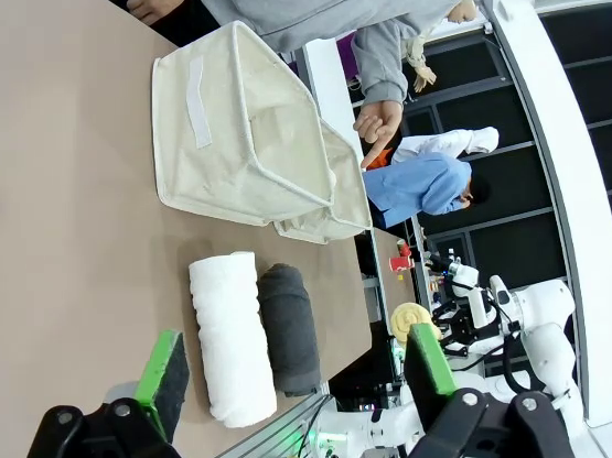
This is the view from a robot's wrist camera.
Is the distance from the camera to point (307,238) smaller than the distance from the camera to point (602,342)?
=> yes
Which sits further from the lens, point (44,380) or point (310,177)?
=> point (310,177)
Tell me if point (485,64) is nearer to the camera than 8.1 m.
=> yes
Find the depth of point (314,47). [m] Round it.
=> 1.4
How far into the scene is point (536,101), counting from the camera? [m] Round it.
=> 3.7
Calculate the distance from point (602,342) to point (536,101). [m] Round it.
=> 2.7
